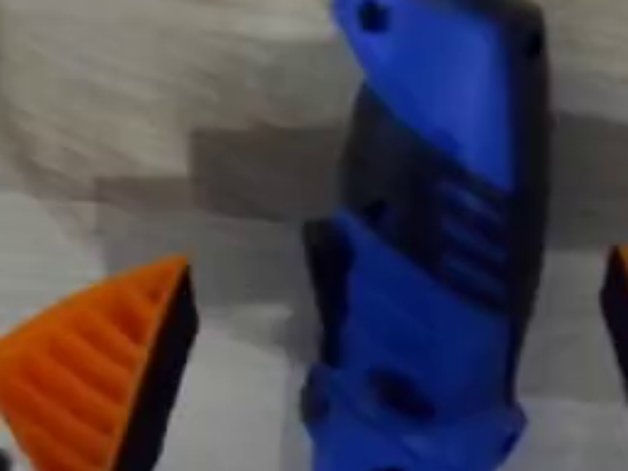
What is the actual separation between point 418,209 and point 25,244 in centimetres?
10.9

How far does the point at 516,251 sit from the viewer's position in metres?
0.19

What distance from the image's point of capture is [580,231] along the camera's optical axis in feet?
0.74

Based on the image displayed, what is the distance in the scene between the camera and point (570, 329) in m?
0.24

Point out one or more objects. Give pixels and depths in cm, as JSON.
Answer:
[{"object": "screwdriver", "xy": [423, 305], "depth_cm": 19.5}]

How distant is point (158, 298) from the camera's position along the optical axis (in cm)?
18.8

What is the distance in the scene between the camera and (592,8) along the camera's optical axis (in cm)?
20.4

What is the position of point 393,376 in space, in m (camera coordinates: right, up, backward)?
(0.018, -0.032, -0.202)

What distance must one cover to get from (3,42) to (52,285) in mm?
64

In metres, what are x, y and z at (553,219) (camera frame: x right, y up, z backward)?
(0.061, 0.004, -0.226)

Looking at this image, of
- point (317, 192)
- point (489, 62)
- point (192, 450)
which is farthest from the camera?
point (192, 450)

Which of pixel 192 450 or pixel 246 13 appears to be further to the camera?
pixel 192 450

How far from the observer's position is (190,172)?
0.744 ft

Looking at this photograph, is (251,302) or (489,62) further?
(251,302)

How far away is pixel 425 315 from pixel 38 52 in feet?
0.36

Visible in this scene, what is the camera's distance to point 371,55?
0.584ft

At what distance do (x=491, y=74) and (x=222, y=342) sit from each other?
0.11m

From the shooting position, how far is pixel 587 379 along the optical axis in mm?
245
